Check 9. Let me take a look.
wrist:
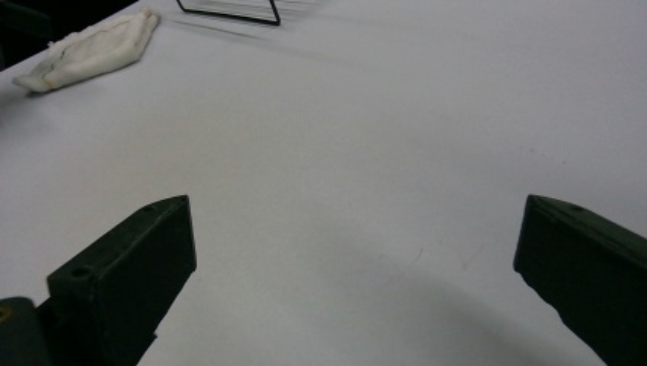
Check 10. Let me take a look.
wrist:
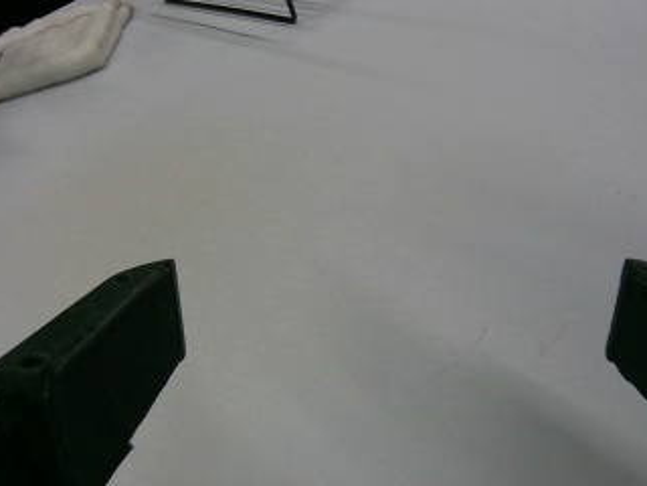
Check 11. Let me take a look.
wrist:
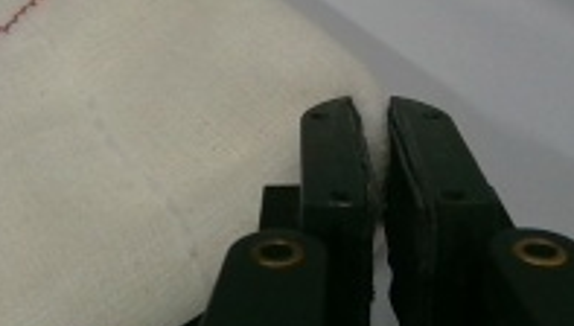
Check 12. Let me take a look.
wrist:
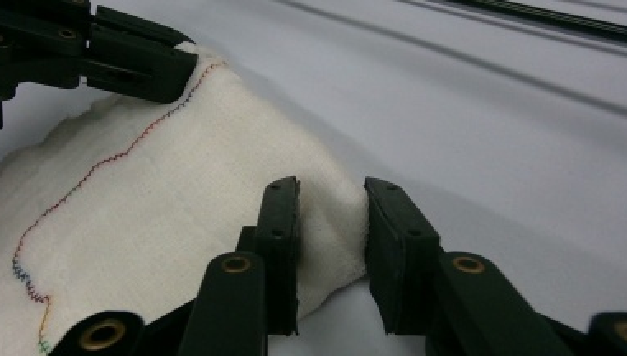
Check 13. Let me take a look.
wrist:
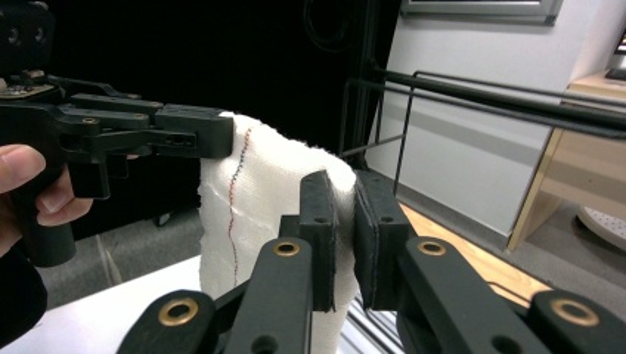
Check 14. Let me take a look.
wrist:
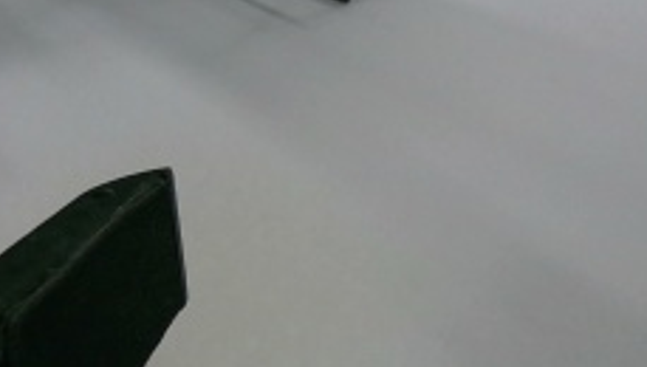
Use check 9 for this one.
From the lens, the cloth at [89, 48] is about 0.394 m away.
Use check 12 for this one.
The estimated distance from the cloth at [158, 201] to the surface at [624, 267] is 0.132 m.
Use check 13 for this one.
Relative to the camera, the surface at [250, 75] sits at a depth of 1.317 m.
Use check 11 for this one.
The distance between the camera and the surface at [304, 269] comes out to 0.066 m.
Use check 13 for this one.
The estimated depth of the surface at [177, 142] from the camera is 0.170 m.
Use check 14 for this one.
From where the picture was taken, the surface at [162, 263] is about 0.091 m away.
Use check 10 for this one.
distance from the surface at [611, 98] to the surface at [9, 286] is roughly 0.302 m
